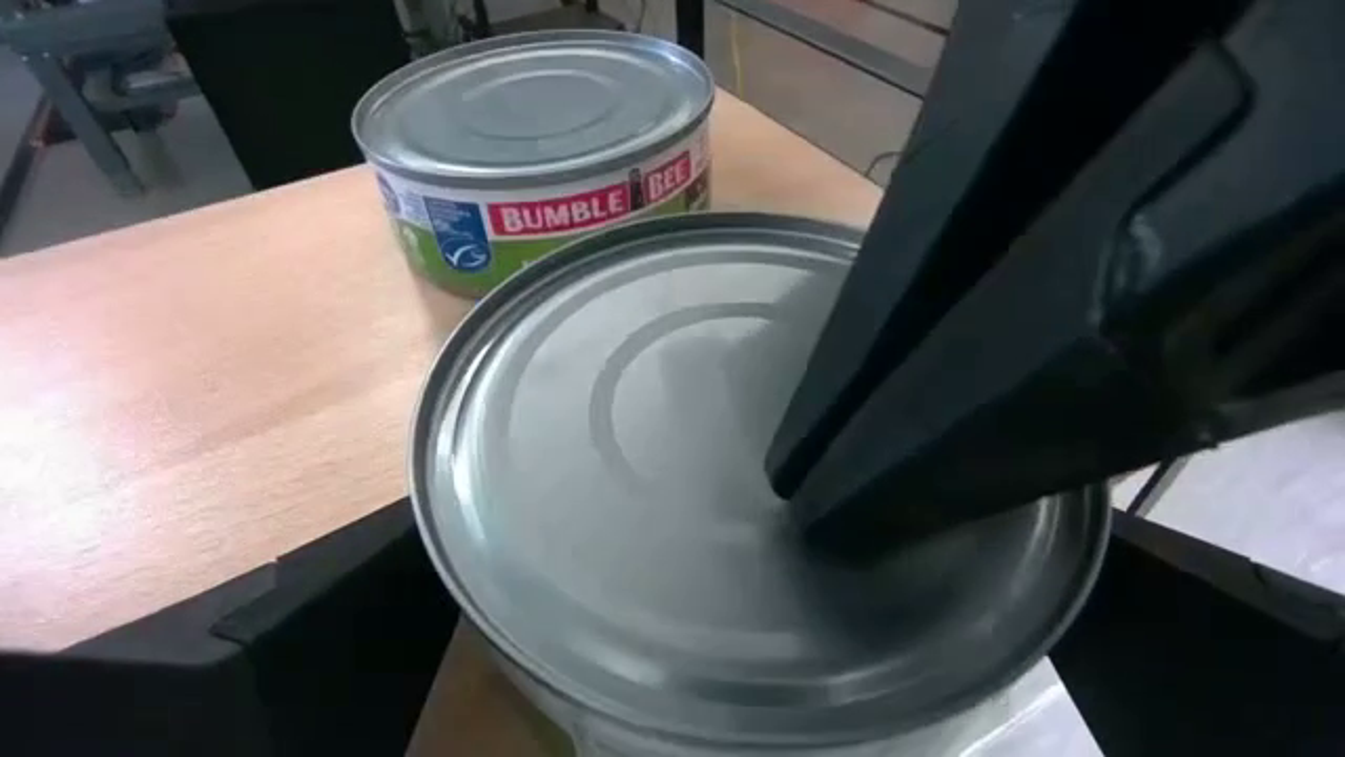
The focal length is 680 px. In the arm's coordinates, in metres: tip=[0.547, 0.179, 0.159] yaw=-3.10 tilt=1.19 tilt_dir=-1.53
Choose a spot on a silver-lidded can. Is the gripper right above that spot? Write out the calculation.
Silver-lidded can: pixel (694, 484)
Where the gripper would land: (741, 504)
Offset right in the picture: about -0.007 m
Offset up in the picture: about -0.012 m (measured in the arm's xy plane; from this camera angle, the point appears above the landing spot)
Picture right, in the arm's axes = (cos(yaw), sin(yaw)) = (cos(-3.10), sin(-3.10)) = (-0.999, -0.042)
Picture up, in the arm's axes = (-sin(yaw), cos(yaw)) = (0.042, -0.999)
Move = offset right * picture right + offset up * picture up = -0.007 * (-0.999, -0.042) + (-0.012) * (0.042, -0.999) = (0.006, 0.012) m
Goal = tip + move = (0.547, 0.179) + (0.006, 0.012) = (0.553, 0.191) m
Distance to move = sqrt(0.006^2 + 0.012^2) = 0.013 m
Lined up (within 0.02 m)? 0.013 < 0.02, so yes
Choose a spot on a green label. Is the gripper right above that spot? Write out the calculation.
Green label: pixel (467, 242)
Where the gripper would land: (741, 504)
Offset right in the picture: about -0.057 m
Offset up in the picture: about 0.065 m
Picture right, in the arm's axes = (cos(yaw), sin(yaw)) = (cos(-3.10), sin(-3.10)) = (-0.999, -0.042)
Picture up, in the arm's axes = (-sin(yaw), cos(yaw)) = (0.042, -0.999)
Move = offset right * picture right + offset up * picture up = -0.057 * (-0.999, -0.042) + 0.065 * (0.042, -0.999) = (0.060, -0.063) m
Goal = tip + move = (0.547, 0.179) + (0.060, -0.063) = (0.607, 0.116) m
Distance to move = sqrt(0.060^2 + (-0.063)^2) = 0.087 m
Lined up (within 0.02 m)? 0.087 >= 0.02, so no
